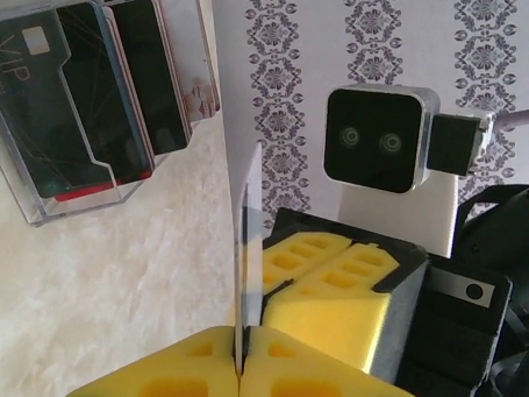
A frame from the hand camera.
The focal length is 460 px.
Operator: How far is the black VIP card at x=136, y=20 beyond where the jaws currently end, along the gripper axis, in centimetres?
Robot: 17.4
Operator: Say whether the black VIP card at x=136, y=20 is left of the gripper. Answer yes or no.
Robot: Yes
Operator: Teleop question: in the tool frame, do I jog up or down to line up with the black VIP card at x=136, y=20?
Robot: up
